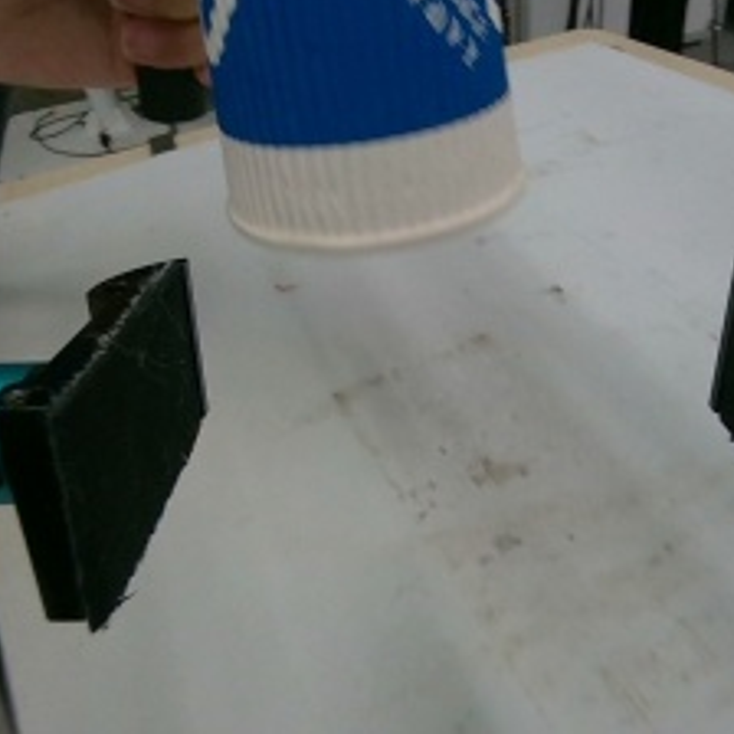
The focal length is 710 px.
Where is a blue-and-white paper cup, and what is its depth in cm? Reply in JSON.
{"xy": [352, 31], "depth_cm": 13.3}
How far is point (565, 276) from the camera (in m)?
0.350
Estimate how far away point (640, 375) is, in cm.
28.8
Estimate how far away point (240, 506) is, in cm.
25.8
